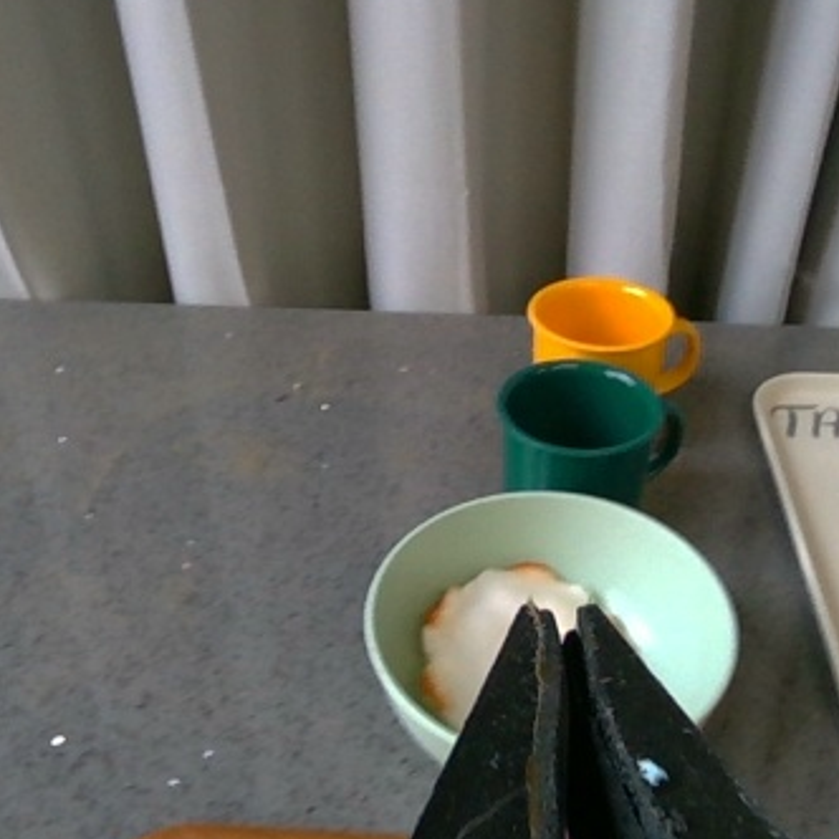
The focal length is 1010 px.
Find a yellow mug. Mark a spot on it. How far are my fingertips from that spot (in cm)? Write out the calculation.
Where the fingertips would meet: pixel (551, 639), depth ≈ 10.2 cm
Yellow mug: pixel (612, 322), depth ≈ 56.0 cm
Ahead = object depth - fingertip depth = 56.0 - 10.2 = 45.8 cm
Right of the fingertips ≈ 7.4 cm
Down from the fingertips ≈ -7.9 cm
Total distance = √(ahead² + right² + down²) = √(45.8² + 7.4² + (-7.9)²) = 47.1 cm
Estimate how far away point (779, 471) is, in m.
0.503
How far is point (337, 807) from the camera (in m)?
0.356
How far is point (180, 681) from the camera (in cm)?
40.2
